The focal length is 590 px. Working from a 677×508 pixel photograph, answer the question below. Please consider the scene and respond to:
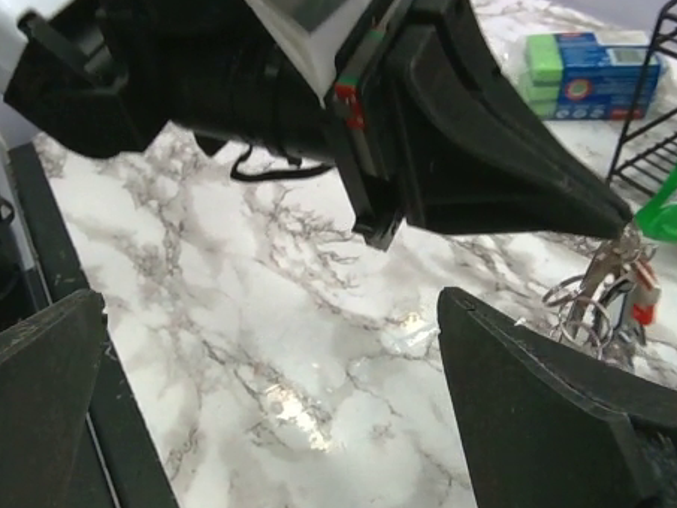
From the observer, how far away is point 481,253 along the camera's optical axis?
0.52 m

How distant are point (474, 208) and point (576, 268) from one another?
28.7cm

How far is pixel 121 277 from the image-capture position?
20.91 inches

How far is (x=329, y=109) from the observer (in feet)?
0.67

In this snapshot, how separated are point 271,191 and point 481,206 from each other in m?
0.37

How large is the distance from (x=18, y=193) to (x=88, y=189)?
8.6 centimetres

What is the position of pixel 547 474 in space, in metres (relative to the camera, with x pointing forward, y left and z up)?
(0.089, -0.030, -0.032)

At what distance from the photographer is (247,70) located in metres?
0.24

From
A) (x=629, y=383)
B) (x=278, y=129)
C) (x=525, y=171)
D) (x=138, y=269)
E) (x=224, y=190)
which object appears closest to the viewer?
(x=629, y=383)

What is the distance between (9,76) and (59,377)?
21.1 cm

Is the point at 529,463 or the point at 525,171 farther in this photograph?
the point at 525,171

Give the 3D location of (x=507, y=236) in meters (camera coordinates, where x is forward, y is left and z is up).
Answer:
(0.527, -0.147, 0.016)

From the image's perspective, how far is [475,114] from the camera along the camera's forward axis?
0.691 feet

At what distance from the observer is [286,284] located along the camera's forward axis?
51.0 centimetres

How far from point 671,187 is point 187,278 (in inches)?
15.99

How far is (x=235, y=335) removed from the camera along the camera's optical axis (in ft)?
1.57

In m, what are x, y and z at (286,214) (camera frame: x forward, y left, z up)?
(0.570, 0.052, 0.039)

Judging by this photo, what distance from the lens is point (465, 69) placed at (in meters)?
0.21

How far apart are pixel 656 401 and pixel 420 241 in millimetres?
455

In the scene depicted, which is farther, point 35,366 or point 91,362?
point 91,362

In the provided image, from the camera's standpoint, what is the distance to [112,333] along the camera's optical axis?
487mm

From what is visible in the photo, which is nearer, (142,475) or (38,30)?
(38,30)

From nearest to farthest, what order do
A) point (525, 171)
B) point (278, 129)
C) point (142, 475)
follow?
point (525, 171)
point (278, 129)
point (142, 475)
